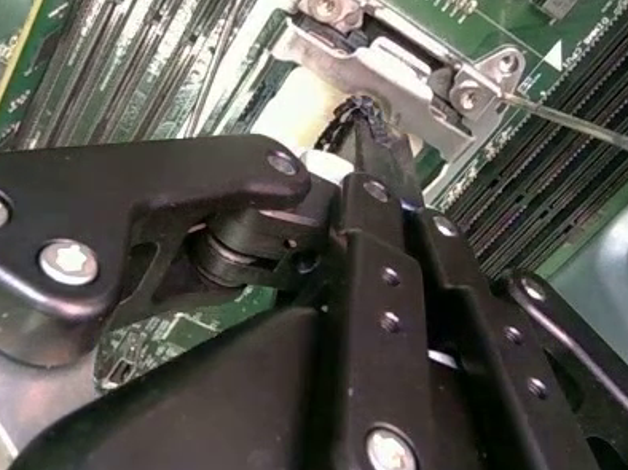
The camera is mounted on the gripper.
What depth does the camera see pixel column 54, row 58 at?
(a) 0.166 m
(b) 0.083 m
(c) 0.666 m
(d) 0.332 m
(a)
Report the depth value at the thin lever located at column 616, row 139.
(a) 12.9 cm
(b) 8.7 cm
(a)
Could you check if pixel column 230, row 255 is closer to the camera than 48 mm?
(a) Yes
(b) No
(b)
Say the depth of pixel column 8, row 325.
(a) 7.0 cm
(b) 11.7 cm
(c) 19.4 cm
(a)
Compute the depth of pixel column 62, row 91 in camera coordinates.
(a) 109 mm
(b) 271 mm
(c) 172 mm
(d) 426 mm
(c)
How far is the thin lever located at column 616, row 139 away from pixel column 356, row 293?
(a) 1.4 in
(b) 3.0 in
(b)
